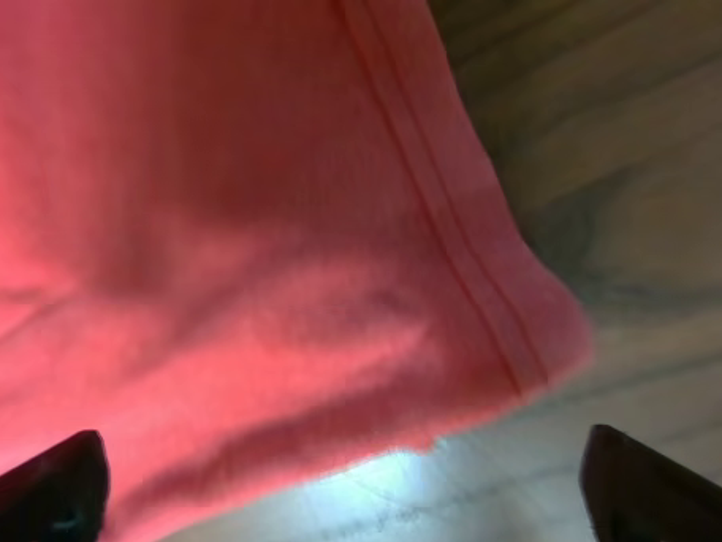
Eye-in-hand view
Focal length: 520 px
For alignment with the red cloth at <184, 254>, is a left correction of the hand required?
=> Yes.
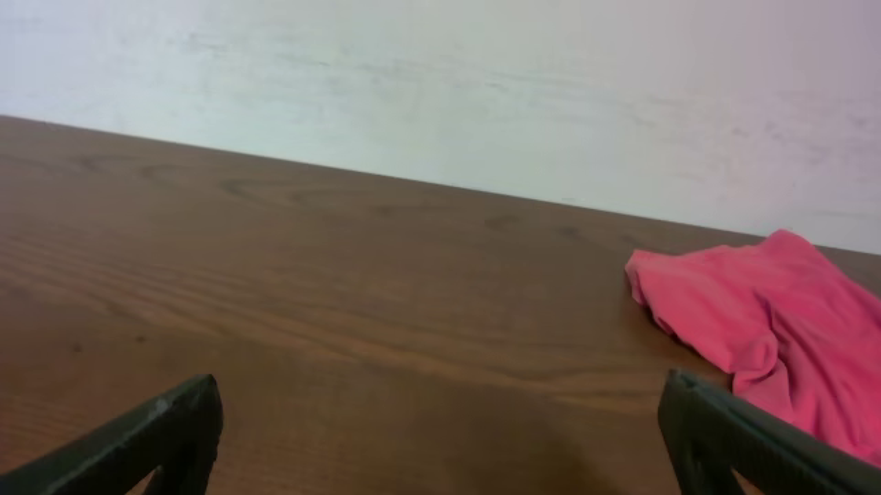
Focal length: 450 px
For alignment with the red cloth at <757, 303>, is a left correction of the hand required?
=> No.
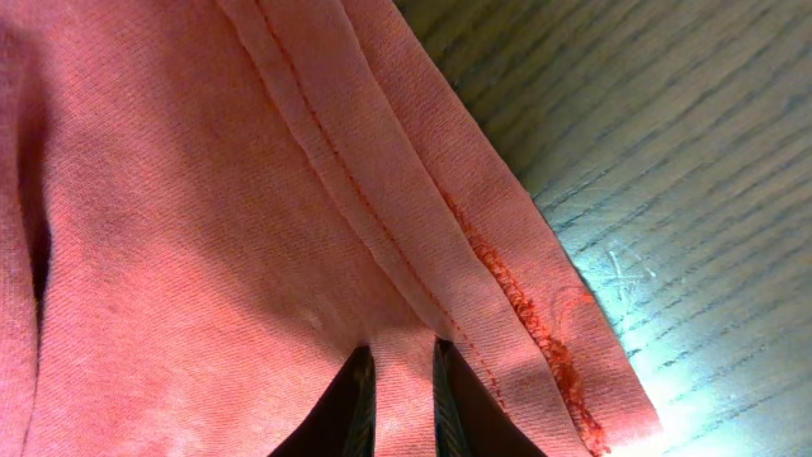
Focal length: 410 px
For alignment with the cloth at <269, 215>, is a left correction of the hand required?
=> Yes.
